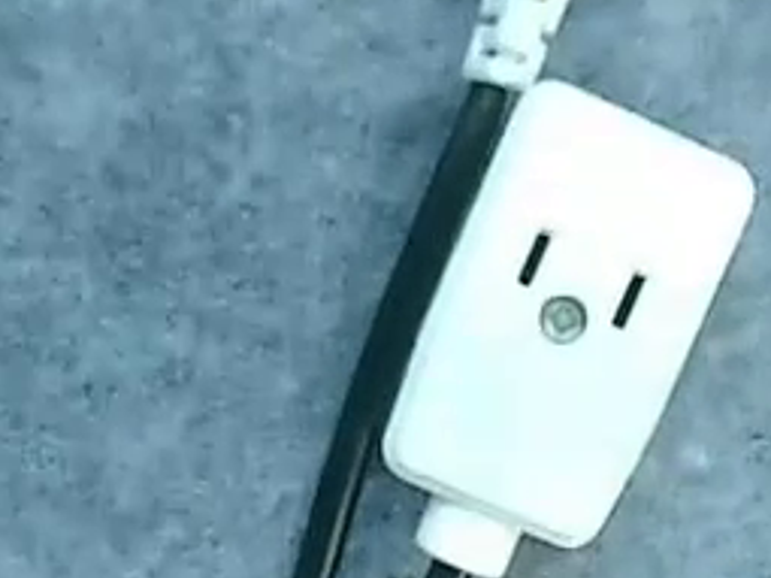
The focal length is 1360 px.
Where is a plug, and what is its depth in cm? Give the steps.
Pixel: (609, 219)
Edge pixels: (456, 564), (649, 123)
Size in the image = sqrt((649 - 456)**2 + (564 - 123)**2) = 481 px
Actual size ~ 5.6 cm
Depth = focal length * actual size / size in the image = 1360 * 5.6 / 481 = 15.8 cm
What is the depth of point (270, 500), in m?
0.174
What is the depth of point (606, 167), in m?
0.155
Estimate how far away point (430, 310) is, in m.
0.157
